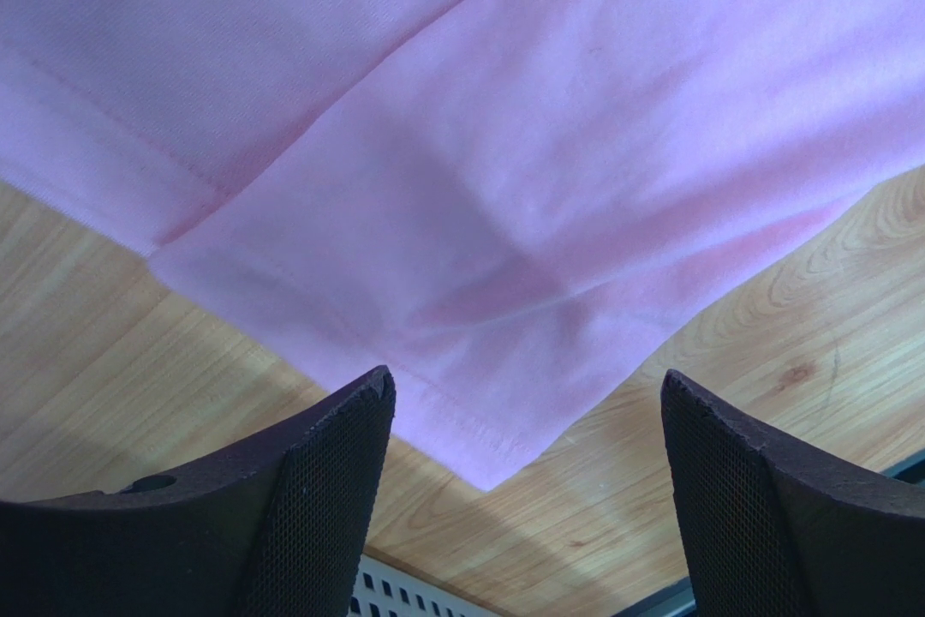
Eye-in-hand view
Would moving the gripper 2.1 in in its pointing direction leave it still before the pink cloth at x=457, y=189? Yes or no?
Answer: no
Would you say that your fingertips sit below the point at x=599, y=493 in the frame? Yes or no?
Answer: no
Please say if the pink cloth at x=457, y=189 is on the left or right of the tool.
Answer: left
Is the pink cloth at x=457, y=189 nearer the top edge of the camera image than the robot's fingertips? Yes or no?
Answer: yes
